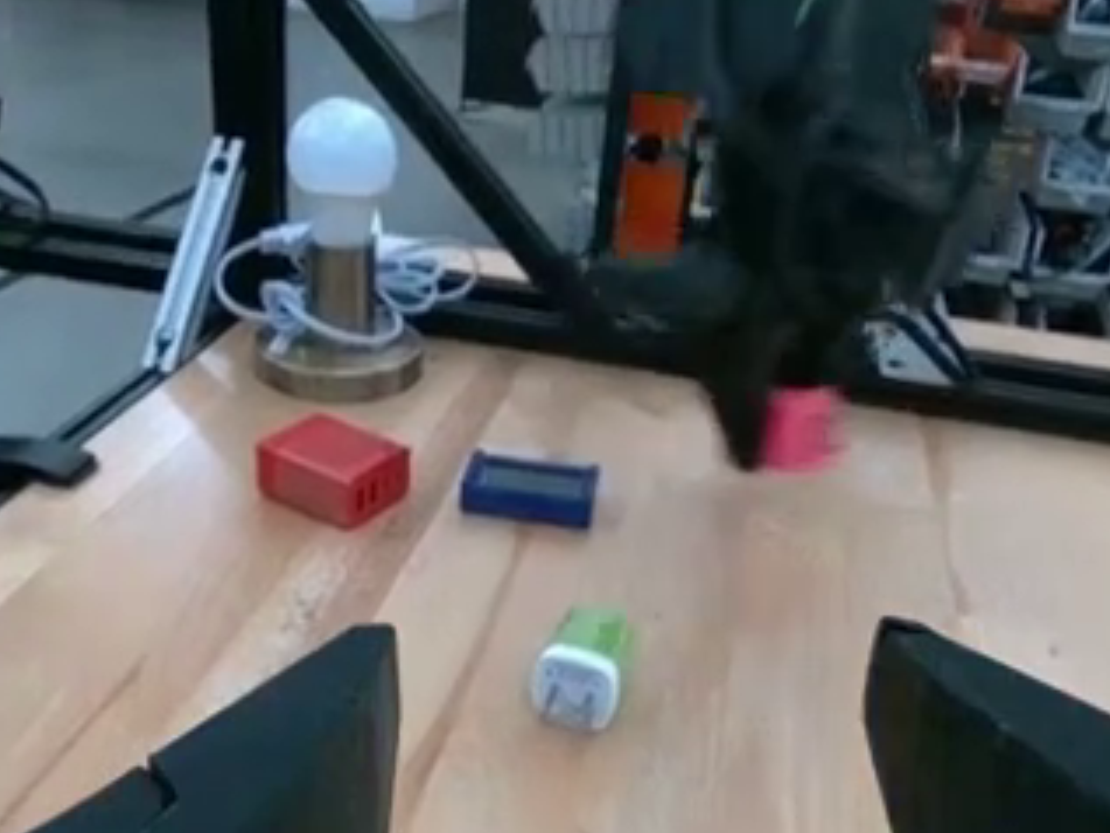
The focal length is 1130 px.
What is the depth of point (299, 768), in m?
0.07
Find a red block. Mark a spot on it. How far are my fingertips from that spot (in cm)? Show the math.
Where the fingertips would meet: pixel (630, 667), depth ≈ 10.9 cm
Red block: pixel (330, 467), depth ≈ 50.3 cm
Forward = object depth - fingertip depth = 50.3 - 10.9 = 39.4 cm
Right of the fingertips ≈ -9.5 cm
Down from the fingertips ≈ -2.2 cm
Total distance = √(forward² + right² + down²) = √(39.4² + (-9.5)² + (-2.2)²) = 40.6 cm
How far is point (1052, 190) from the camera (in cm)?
211.1
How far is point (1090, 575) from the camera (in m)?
0.52
